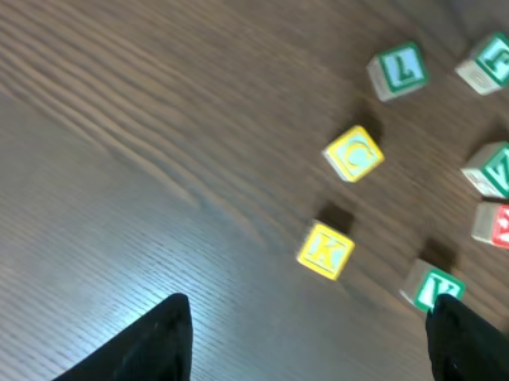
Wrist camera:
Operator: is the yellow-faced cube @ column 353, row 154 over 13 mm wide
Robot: Yes
